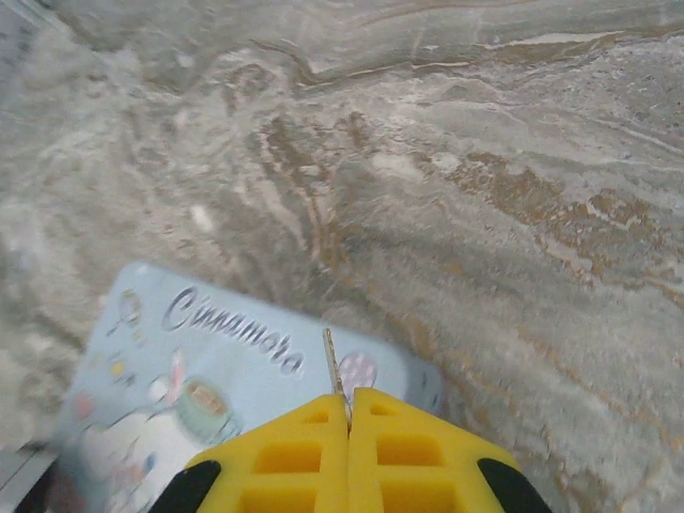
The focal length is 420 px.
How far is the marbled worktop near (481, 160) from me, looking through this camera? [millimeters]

238 millimetres

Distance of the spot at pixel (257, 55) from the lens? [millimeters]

353 millimetres

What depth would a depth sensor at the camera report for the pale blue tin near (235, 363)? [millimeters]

176 millimetres

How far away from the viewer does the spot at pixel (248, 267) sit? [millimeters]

288 millimetres

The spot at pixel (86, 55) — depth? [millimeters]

491 millimetres

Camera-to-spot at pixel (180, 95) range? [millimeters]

383 millimetres

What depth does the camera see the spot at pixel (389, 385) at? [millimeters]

149 millimetres

